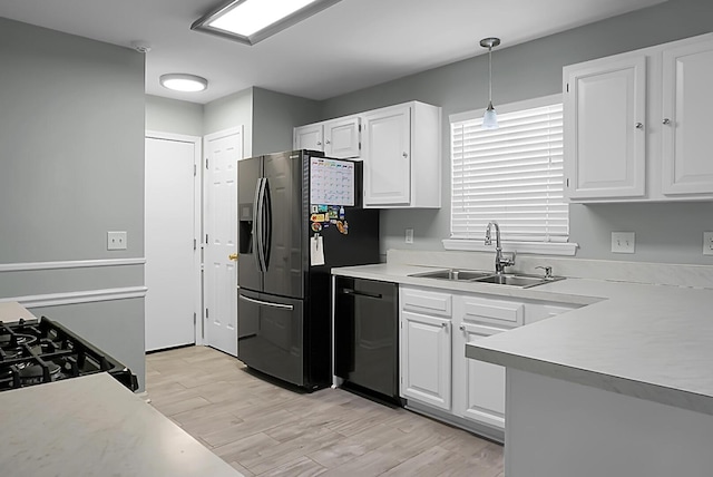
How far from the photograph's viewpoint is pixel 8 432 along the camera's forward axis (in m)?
0.81

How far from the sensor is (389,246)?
414cm

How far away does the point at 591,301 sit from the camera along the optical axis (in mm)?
2289

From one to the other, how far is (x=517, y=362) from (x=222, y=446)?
80.7 inches

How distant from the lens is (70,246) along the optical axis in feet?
10.4

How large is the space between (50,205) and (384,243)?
2429 millimetres

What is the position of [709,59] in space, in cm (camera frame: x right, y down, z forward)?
(160, -81, 223)

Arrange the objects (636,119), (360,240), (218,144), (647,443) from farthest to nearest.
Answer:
(218,144) → (360,240) → (636,119) → (647,443)

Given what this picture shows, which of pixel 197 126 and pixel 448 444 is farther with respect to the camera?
pixel 197 126

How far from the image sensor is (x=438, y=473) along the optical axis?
8.01ft

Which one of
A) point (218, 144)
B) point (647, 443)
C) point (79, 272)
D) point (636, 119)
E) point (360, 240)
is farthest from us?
point (218, 144)

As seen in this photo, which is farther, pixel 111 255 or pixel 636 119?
pixel 111 255

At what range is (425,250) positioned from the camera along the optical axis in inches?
153

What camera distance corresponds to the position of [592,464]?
1.26 meters

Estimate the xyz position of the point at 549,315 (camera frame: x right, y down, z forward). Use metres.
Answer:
(0.97, 0.39, 2.48)

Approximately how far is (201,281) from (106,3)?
9.45ft

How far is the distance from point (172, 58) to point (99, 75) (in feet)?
1.84

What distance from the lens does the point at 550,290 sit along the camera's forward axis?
8.23 ft

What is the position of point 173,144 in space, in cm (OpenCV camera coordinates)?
(-177, -91, 477)

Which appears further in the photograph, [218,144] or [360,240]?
[218,144]

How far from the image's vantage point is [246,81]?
4203 mm

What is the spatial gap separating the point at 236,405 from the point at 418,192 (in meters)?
1.96

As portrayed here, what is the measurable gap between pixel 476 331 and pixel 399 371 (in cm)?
69
